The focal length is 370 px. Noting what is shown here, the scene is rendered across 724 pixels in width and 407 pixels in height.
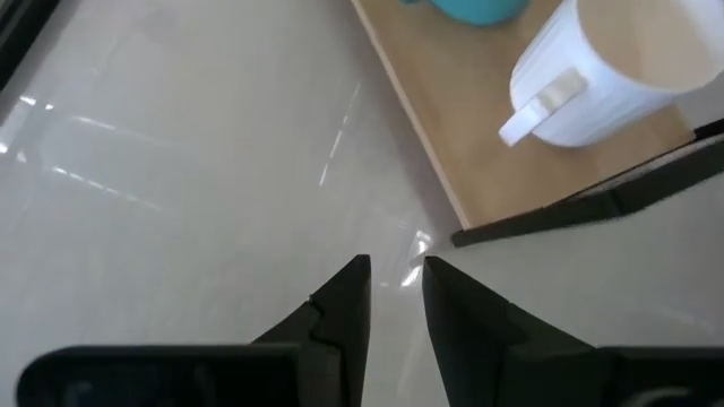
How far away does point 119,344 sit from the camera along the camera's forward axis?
24.6 centimetres

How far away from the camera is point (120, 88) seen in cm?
29.8

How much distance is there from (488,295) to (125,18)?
38.1 cm

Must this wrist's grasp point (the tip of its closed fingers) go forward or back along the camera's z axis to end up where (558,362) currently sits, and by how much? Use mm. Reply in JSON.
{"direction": "back", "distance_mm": 61}

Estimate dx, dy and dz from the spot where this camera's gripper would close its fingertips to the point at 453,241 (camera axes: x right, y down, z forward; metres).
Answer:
(0.057, 0.008, 0.171)

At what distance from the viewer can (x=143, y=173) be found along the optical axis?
0.921 ft

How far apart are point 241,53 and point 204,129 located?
0.076 meters

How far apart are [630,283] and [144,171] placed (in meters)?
0.394

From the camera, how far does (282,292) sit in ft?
0.863

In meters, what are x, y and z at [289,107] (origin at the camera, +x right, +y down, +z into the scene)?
(-0.063, -0.082, 0.302)

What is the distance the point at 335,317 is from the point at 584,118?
203 millimetres

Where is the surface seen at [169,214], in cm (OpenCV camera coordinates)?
(-14.7, 0.6, 27.4)

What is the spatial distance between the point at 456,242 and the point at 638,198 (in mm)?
159

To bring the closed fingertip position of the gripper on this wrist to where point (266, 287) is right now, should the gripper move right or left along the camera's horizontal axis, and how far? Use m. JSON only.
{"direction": "left", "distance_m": 0.081}

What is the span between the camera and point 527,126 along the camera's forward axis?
0.201 metres

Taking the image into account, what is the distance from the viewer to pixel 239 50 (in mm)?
313

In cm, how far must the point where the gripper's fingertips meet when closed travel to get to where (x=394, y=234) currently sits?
17.1

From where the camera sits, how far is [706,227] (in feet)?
1.011

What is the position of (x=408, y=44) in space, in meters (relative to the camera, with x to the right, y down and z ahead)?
(0.034, -0.125, 0.282)

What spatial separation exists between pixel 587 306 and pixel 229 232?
0.924ft

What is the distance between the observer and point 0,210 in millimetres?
267

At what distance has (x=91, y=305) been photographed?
0.253 m
